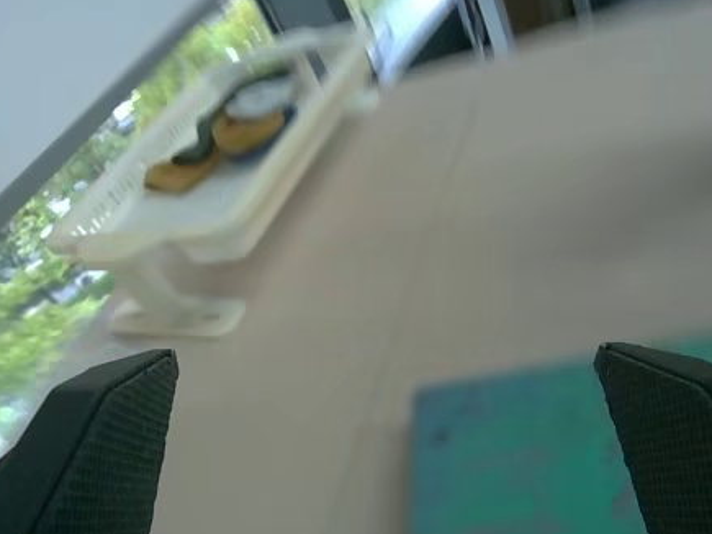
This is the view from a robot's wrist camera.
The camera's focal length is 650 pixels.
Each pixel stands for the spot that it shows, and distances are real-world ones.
Input: Can you measure point [318, 76] to point [118, 212]?
Output: 0.251 metres or so.
Input: From this vantage point, how far off is point [205, 138]?
Output: I'd say 0.681 metres.
Input: Next: point [4, 217] or point [105, 300], which is closer to the camera?
Output: Point [105, 300], by the look of it.
Input: How far is point [205, 138] located from point [105, 300]?
Output: 0.198 metres
Input: At what distance from the camera does point [318, 76] appear?
Output: 0.693 metres or so.
Input: Straight-line distance, point [316, 156] to point [4, 217]?
Output: Roughly 0.390 metres.
Input: please estimate depth for point [316, 156]
Output: Close to 0.687 metres.
Input: Estimate the distance from the camera to point [174, 117].
Output: About 0.720 metres.
